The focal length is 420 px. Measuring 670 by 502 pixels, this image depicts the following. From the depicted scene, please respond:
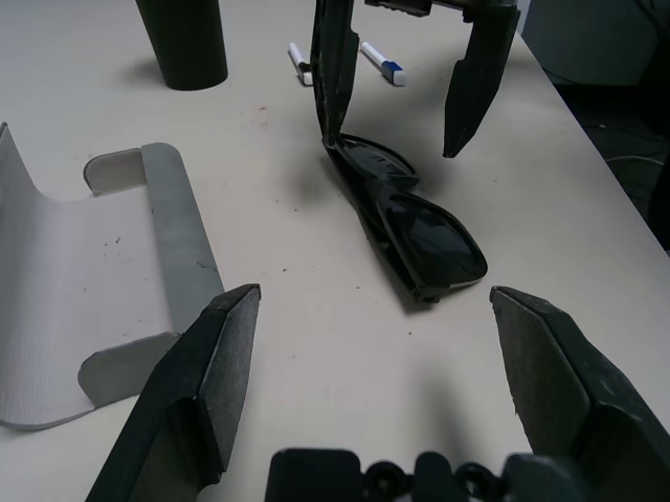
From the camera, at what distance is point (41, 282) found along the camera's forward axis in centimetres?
19.9

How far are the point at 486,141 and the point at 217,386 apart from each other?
0.267m

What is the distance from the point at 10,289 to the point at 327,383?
140mm

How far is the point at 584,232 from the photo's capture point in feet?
0.710

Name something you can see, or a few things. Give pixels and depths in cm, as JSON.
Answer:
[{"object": "white-and-blue pen", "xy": [379, 63], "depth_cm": 39.6}]

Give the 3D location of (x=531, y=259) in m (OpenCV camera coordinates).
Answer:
(0.097, 0.003, 0.203)

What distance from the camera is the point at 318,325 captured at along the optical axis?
17.9 cm

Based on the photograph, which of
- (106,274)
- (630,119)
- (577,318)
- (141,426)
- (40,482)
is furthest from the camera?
(630,119)

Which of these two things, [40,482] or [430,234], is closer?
[40,482]

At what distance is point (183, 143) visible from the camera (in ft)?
0.992

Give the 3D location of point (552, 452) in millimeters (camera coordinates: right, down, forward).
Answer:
(44, 40, 83)

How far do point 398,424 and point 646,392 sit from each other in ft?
0.305

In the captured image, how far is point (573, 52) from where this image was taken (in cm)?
187.4

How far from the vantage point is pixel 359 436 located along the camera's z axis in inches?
5.66

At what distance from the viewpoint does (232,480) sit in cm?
13.4

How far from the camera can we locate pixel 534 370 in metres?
0.093

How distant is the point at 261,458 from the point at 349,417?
33 mm

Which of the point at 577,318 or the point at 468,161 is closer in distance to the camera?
the point at 577,318
